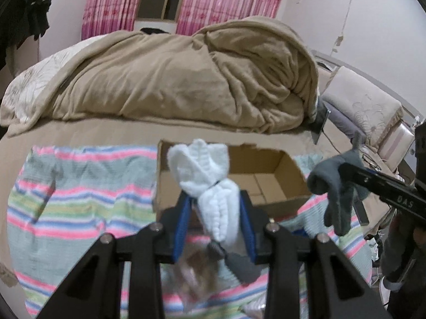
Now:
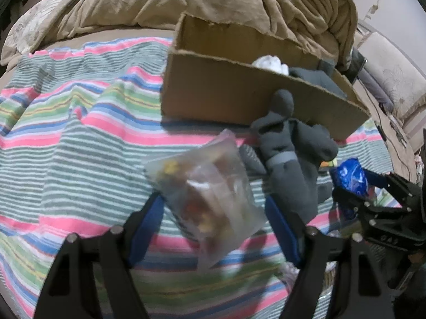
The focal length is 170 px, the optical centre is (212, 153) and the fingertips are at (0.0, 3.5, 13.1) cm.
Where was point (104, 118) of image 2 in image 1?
[122, 232]
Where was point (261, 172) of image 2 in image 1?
[222, 255]
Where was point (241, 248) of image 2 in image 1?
[214, 299]
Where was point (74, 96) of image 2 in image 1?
[93, 208]
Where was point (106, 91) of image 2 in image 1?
[116, 208]
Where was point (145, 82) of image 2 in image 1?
[140, 197]
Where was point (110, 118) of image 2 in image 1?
[125, 232]
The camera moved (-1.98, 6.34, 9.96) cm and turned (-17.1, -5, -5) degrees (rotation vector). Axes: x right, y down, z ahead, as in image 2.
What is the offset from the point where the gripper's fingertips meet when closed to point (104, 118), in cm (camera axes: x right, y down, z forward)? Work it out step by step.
In image 1: (122, 232)
Lens distortion: too large to triangulate
Depth ≈ 11.6 cm
Right of the camera ≈ -8.9 cm
Down from the camera ≈ -2.8 cm
From the fingertips = (right, down, depth) - fingertips = (-8.9, -2.8, 11.6) - (0.0, 3.5, 13.1) = (-8.9, -6.3, -1.5) cm
Would the fingertips close on that exact spot? no
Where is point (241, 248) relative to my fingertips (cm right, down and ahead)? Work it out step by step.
In image 1: (214, 299)
Lens distortion: too large to triangulate
Depth ≈ 12.2 cm
Right of the camera ≈ 2.4 cm
Down from the camera ≈ 7.8 cm
From the fingertips = (right, down, depth) - fingertips = (2.4, 7.8, 12.2) - (0.0, 3.5, 13.1) = (2.4, 4.3, -0.9) cm
Would the fingertips close on that exact spot? no
